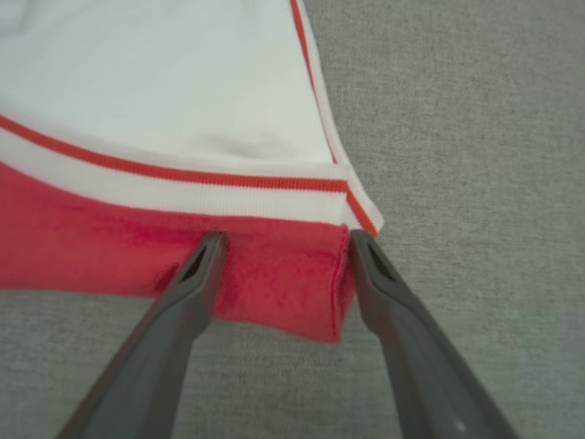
depth of point <274, 243>: 101 millimetres
depth of point <141, 57>: 110 millimetres
depth of point <377, 421>: 96 millimetres
depth of point <48, 338>: 87 millimetres
depth of point <215, 339>: 94 millimetres
depth of point <375, 346>: 100 millimetres
spatial distance point <274, 243> to point <48, 338>: 73 millimetres
depth to point <39, 276>: 90 millimetres
